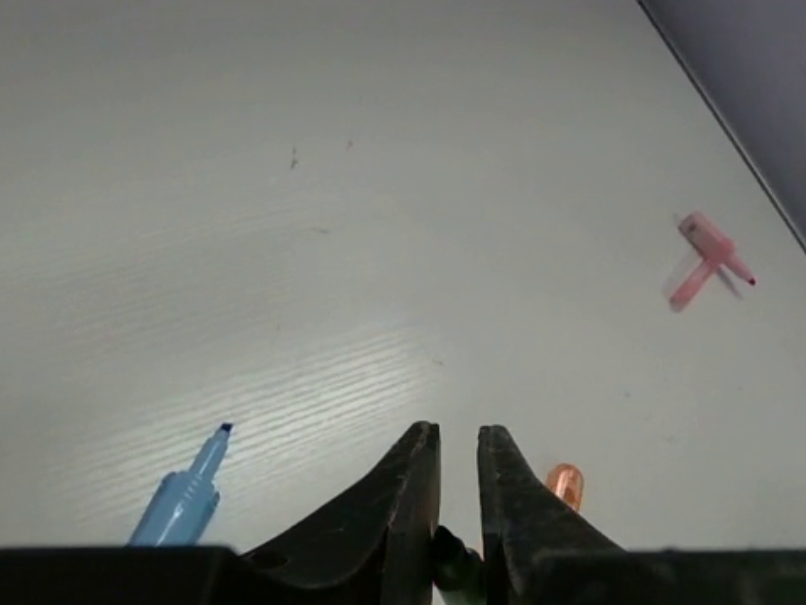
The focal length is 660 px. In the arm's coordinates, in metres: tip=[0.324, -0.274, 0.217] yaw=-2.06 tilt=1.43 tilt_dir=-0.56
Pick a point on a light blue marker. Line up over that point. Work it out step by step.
Light blue marker: at (185, 501)
Going straight down, the gripper lands at: (287, 595)
Offset right in the image ~ -0.052 m
Offset up in the image ~ 0.034 m
Image right, in the arm's axes = (cos(yaw), sin(yaw)) = (cos(-2.06), sin(-2.06)) = (-0.470, -0.883)
Image up, in the arm's axes = (-sin(yaw), cos(yaw)) = (0.883, -0.470)
Move = offset right * image right + offset up * image up = -0.052 * (-0.470, -0.883) + 0.034 * (0.883, -0.470) = (0.054, 0.030) m
New position = tip + move = (0.324, -0.274) + (0.054, 0.030) = (0.378, -0.244) m
Distance to move = sqrt(0.054**2 + 0.030**2) = 0.062 m
Lined up already (within 0.02 m)? 0.062 >= 0.02, so no
